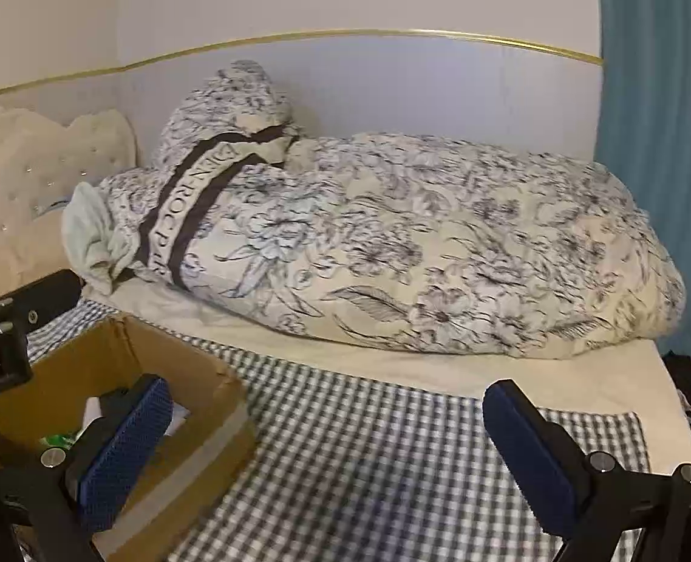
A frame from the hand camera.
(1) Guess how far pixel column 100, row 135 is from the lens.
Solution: 1.366 m
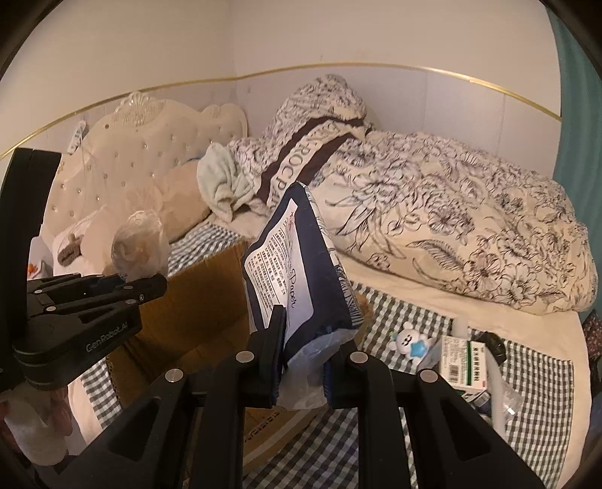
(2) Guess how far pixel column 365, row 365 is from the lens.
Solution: 0.072 m
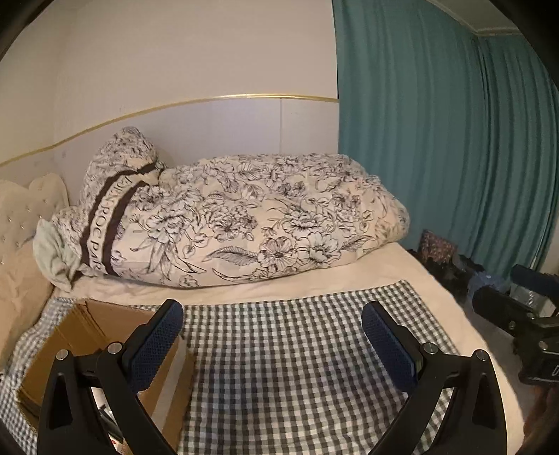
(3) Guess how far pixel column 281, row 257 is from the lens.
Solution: 0.547 m
